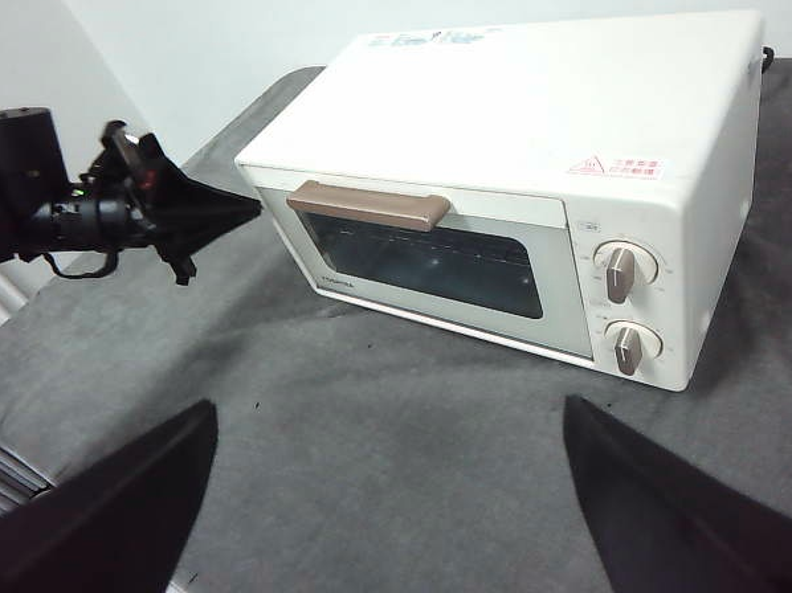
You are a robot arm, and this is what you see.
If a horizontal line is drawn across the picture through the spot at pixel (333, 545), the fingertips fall above it.
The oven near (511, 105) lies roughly 0.351m from the fingertips.
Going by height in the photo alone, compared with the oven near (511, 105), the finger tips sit lower.
